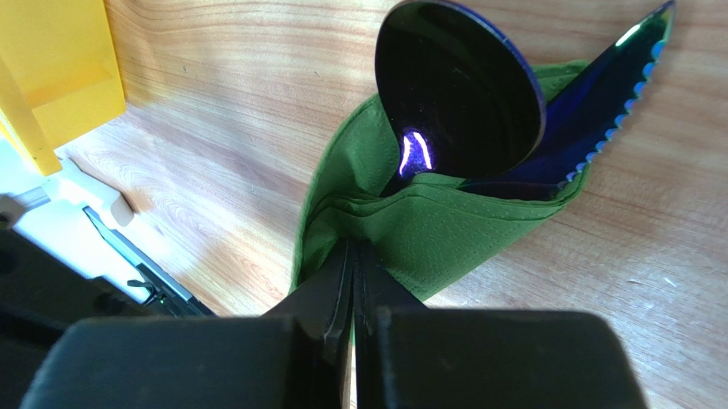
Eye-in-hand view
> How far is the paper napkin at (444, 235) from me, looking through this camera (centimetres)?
Approximately 11.2 cm
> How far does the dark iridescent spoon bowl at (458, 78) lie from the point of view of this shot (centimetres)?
Approximately 8.1 cm
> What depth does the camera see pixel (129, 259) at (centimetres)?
Approximately 63.0 cm
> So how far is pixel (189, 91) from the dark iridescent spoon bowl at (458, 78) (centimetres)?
Approximately 14.3 cm
